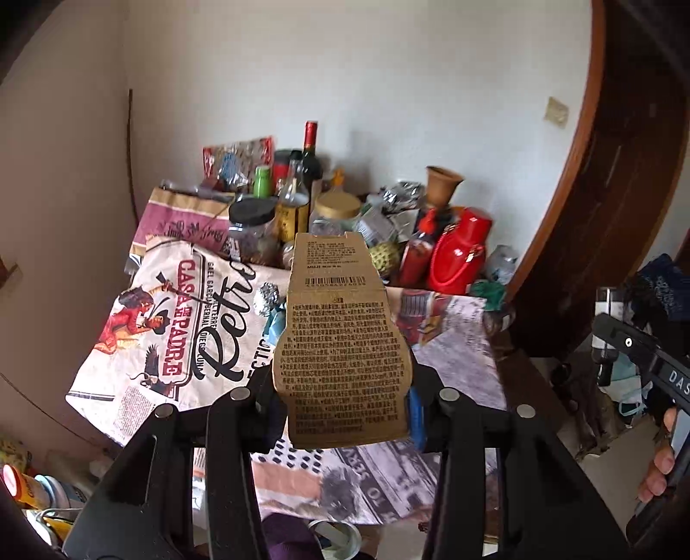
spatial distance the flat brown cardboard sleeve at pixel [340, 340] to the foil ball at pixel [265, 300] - 14.4 in
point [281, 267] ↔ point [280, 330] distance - 7.9 in
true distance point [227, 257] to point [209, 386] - 10.4 in
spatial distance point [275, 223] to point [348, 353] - 19.1 in
